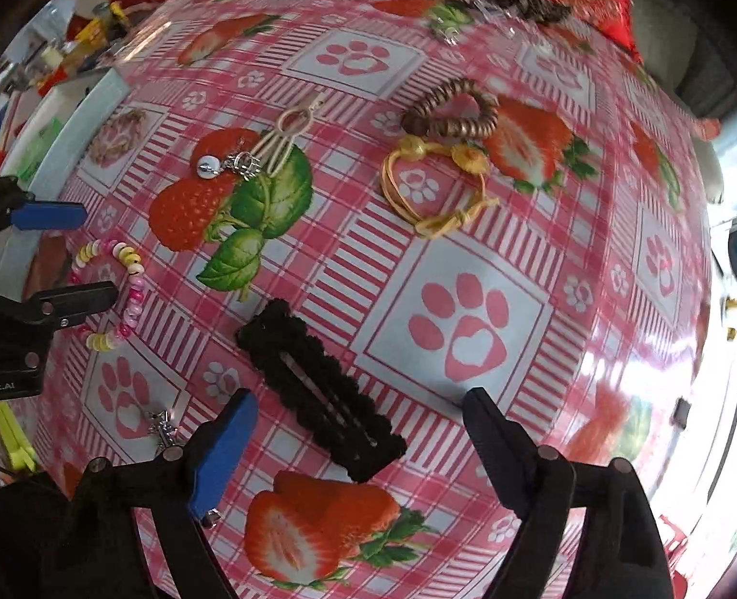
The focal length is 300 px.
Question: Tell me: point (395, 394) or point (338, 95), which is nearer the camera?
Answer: Point (395, 394).

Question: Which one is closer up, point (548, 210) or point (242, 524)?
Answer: Point (242, 524).

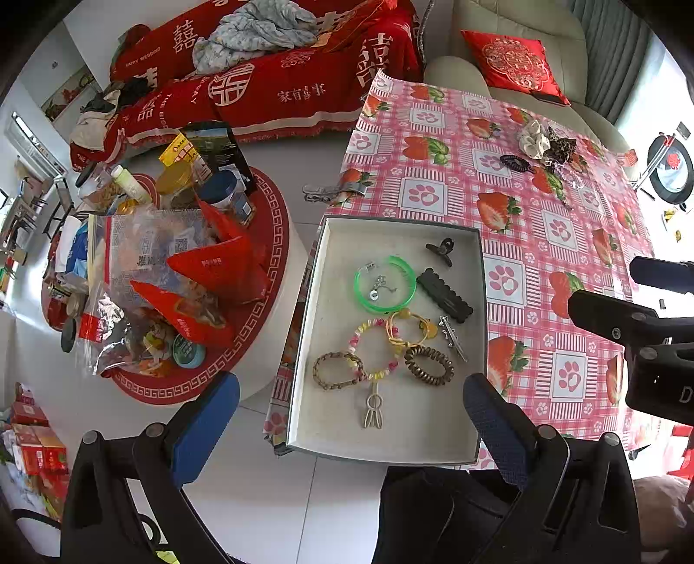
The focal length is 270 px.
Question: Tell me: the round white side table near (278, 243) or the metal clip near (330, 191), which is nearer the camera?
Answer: The metal clip.

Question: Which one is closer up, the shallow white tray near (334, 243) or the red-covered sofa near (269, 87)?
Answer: The shallow white tray.

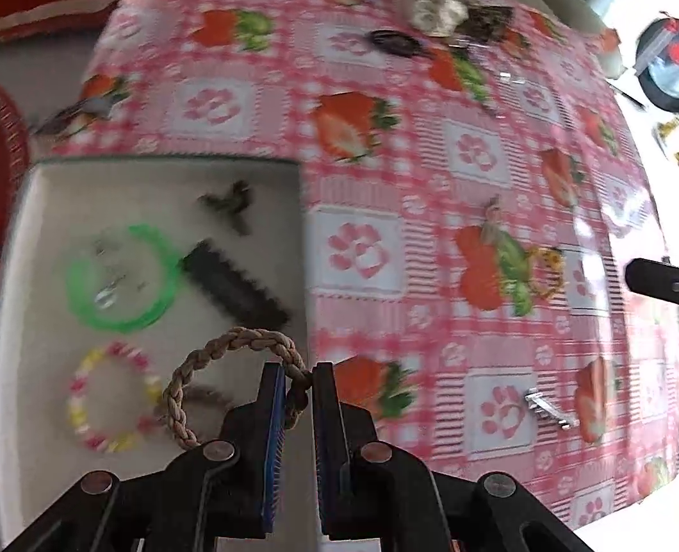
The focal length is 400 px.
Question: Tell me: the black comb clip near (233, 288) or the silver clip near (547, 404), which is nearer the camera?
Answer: The black comb clip.

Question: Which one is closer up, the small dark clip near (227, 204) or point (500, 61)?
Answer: The small dark clip near (227, 204).

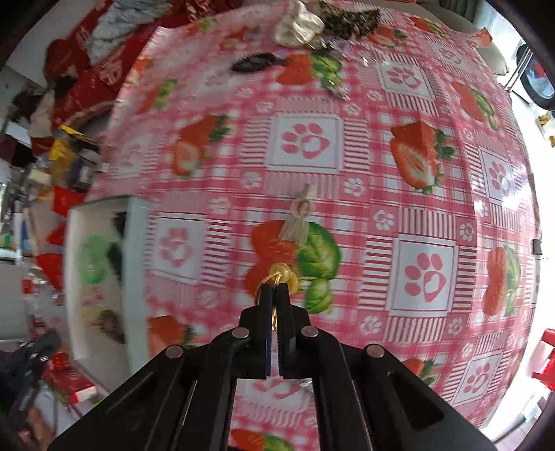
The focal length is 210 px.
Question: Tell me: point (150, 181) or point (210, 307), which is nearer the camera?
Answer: Point (210, 307).

